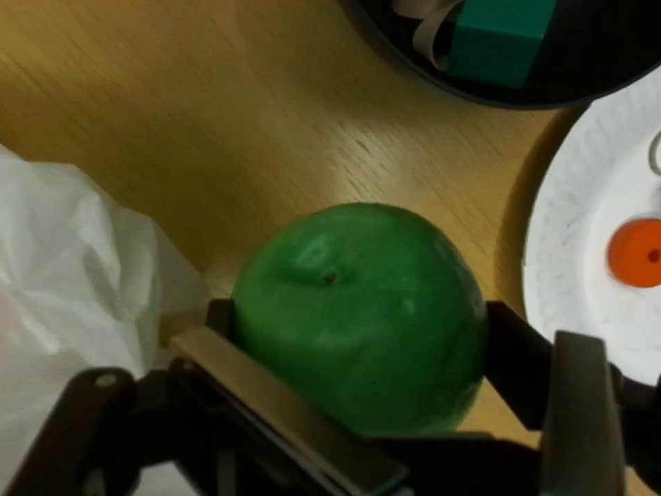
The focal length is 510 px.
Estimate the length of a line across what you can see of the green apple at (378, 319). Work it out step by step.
Actual span ≈ 7.1 cm
Edge pixels: (275, 236), (475, 397)
Apparent span = √((475 - 275)² + (397 - 236)²) = 257 px
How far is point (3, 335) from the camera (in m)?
0.233
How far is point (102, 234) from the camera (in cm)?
18.0
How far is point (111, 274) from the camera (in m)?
0.179
